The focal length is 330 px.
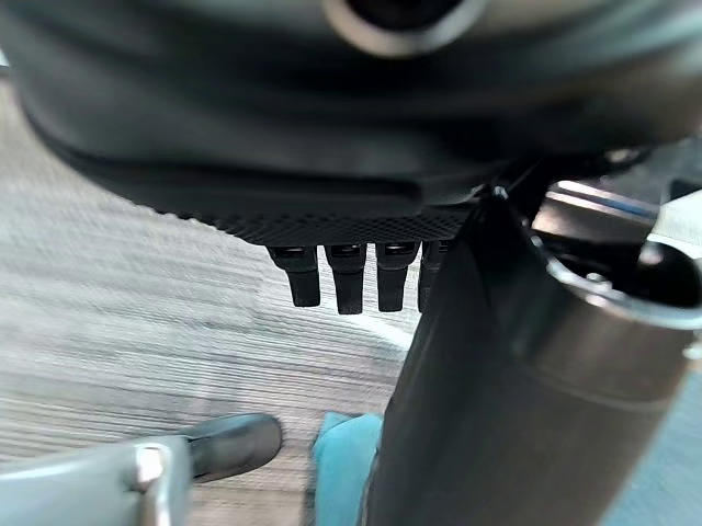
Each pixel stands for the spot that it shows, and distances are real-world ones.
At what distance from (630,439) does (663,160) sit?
0.05 m

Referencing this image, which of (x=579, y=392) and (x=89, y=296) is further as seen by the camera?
(x=89, y=296)

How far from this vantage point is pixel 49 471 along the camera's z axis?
129mm

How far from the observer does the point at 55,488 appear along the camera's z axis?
0.424 feet

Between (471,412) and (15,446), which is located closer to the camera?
(471,412)

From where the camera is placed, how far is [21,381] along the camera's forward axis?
43.4cm

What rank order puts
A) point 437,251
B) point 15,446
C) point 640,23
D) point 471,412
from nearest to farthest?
1. point 640,23
2. point 471,412
3. point 437,251
4. point 15,446

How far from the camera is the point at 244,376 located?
496mm

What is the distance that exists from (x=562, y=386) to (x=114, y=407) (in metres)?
0.58

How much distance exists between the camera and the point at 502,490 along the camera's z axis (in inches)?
2.55

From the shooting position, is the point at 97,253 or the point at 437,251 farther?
the point at 97,253

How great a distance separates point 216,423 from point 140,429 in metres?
0.13

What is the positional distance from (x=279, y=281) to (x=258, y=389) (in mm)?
166

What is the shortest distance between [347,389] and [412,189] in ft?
1.66

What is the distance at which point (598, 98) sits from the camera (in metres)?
0.05

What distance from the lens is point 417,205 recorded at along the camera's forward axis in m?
0.07

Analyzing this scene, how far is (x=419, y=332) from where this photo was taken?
0.262ft

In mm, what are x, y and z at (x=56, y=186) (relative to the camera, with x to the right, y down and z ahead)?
(-445, -127, 473)

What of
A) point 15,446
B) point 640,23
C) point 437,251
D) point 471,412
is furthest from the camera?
point 15,446

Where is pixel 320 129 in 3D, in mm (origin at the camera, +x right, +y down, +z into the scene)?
(-7, -23, 52)

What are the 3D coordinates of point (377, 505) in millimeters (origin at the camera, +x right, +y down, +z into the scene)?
(3, 62, 89)

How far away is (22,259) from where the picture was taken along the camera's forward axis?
17.81 inches

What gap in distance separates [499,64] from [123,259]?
1.884ft
